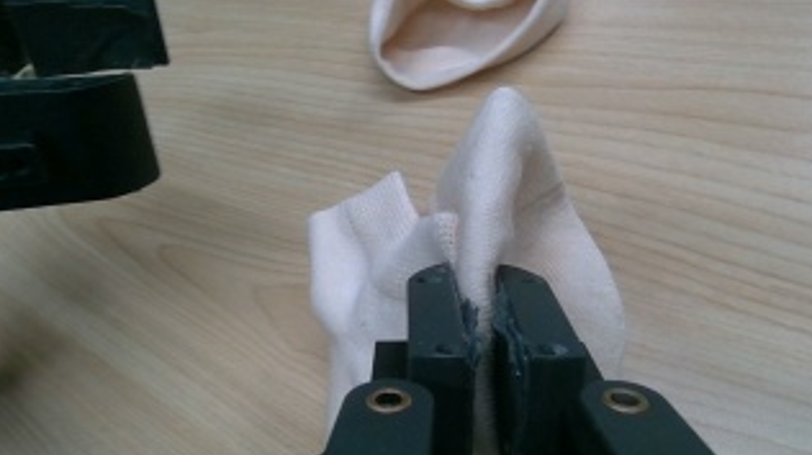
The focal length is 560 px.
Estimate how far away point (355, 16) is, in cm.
28.6
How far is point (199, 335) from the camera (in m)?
0.192
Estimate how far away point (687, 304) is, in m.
0.145
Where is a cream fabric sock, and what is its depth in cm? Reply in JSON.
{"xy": [453, 21], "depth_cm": 23.5}
